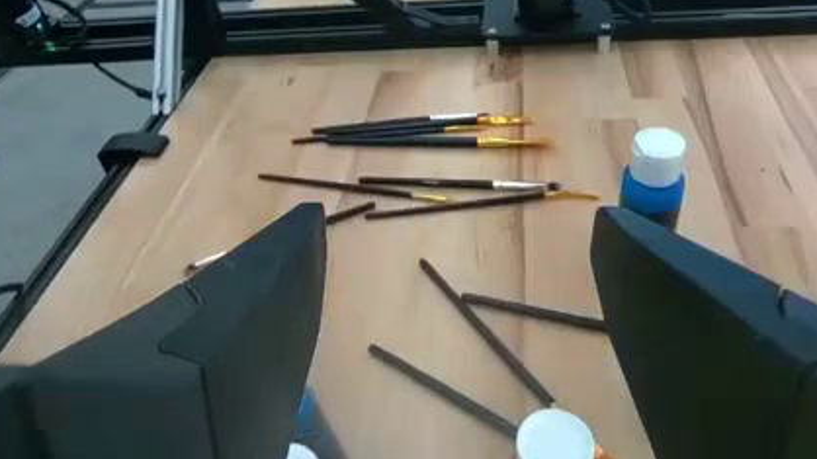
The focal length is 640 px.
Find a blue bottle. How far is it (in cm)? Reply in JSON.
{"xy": [655, 182], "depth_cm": 34.2}
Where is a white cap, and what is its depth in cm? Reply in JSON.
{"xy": [556, 446], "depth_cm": 21.8}
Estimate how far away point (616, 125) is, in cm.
51.5
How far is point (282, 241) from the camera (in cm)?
8.8
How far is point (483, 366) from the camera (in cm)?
35.6
